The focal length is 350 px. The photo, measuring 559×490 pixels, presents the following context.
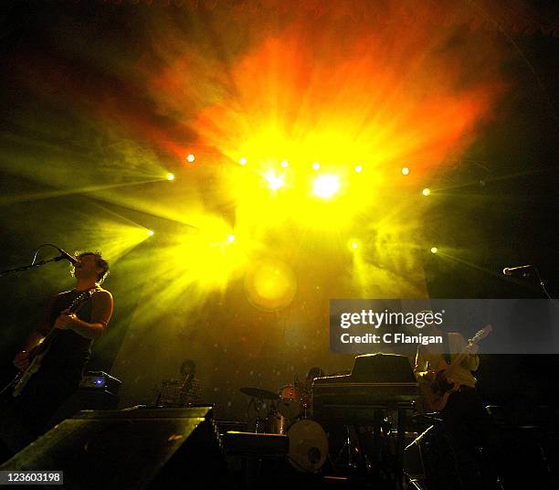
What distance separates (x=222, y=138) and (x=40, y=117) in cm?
285

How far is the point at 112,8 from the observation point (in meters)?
4.32

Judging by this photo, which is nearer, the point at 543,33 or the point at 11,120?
the point at 543,33

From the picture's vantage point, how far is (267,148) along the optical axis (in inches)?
271

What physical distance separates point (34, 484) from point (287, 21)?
4937 millimetres

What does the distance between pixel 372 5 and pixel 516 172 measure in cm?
408

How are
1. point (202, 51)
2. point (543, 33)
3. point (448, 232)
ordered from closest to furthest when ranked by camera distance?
1. point (543, 33)
2. point (202, 51)
3. point (448, 232)

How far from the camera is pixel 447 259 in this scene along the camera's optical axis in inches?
305

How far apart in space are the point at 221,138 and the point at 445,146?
4099 millimetres

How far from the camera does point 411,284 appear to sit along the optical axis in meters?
8.59

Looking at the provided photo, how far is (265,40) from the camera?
463 centimetres

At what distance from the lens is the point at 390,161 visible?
6.93m

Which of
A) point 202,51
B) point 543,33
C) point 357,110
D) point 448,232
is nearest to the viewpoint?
point 543,33

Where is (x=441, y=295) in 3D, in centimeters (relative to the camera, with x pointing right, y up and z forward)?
(353, -110, 761)

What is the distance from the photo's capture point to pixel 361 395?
2.50 meters

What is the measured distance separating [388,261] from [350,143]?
351cm

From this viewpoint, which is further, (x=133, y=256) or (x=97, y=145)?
(x=133, y=256)

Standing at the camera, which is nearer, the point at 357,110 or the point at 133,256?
the point at 357,110

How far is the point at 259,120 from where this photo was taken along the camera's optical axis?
6.07 m

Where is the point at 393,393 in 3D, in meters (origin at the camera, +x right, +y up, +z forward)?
(0.79, -1.03, 2.42)

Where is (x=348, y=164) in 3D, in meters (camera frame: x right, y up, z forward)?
(1.39, 1.63, 7.07)

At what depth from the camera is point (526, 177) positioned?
20.2ft

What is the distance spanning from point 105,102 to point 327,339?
6627 millimetres
